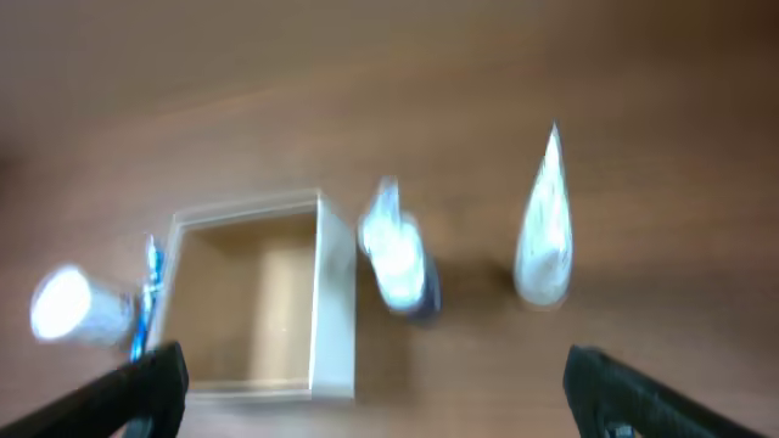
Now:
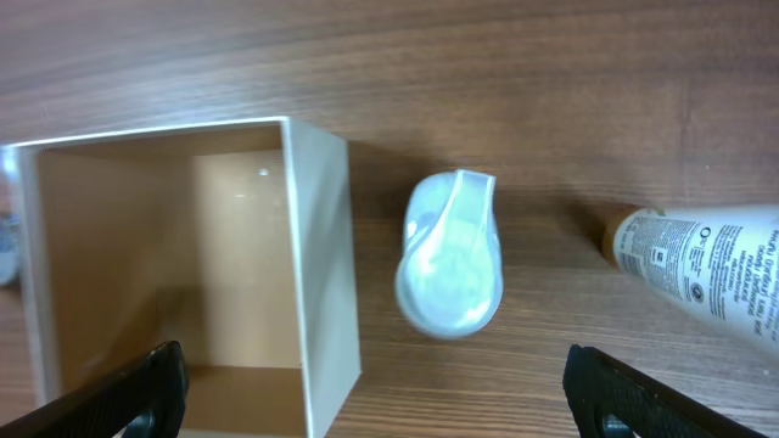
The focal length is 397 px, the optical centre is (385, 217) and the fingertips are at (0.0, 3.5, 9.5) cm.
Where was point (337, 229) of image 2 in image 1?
[345, 280]
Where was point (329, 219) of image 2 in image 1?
[340, 270]
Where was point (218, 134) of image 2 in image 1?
[280, 228]
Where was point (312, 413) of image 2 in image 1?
[313, 364]
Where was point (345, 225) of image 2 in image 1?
[351, 285]
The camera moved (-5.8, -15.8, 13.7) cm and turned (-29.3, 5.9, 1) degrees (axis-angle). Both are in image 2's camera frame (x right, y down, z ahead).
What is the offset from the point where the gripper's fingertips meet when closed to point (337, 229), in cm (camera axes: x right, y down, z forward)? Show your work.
In image 1: (345, 280)
Lens distortion: small
With the camera's turn undone = (345, 280) rotated by (29.3, -5.9, -1) degrees = (298, 71)
Parallax in y = 71 - 229 = -158 px
Pixels from centre = 71 - 217 = -146 px
Depth = (focal length × move down - pixels from centre × move ahead) / parallax = (397 × (-15.8) - (-146) × 13.7) / (-158) = (-6272.6 - (-2000.2)) / (-158) = -4272.4 / (-158) = 27.0 cm
Right of the camera = (x - centre x) × depth / focal length = (337 - 385) × 27.0 / 397 = -3.3 cm
Down from the camera = (y - centre y) × depth / focal length = (229 - 217) × 27.0 / 397 = 0.8 cm
From the fingertips = (right, down, depth) - fingertips = (-3.3, 0.8, 27.0) - (0.0, 3.5, 9.5) = (-3.3, -2.7, 17.5) cm
Between the fingers? no
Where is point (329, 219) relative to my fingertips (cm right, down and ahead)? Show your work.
In image 1: (340, 270)
Lens distortion: small
With the camera's turn undone = (340, 270) rotated by (29.3, -5.9, -1) degrees = (292, 59)
Parallax in y = 59 - 219 = -160 px
Pixels from centre = 59 - 217 = -158 px
Depth = (focal length × move down - pixels from centre × move ahead) / parallax = (397 × (-15.8) - (-158) × 13.7) / (-160) = (-6272.6 - (-2164.6)) / (-160) = -4108 / (-160) = 25.7 cm
Right of the camera = (x - centre x) × depth / focal length = (329 - 385) × 25.7 / 397 = -3.6 cm
Down from the camera = (y - centre y) × depth / focal length = (219 - 217) × 25.7 / 397 = 0.1 cm
From the fingertips = (right, down, depth) - fingertips = (-3.6, 0.1, 25.7) - (0.0, 3.5, 9.5) = (-3.6, -3.4, 16.2) cm
Between the fingers? no
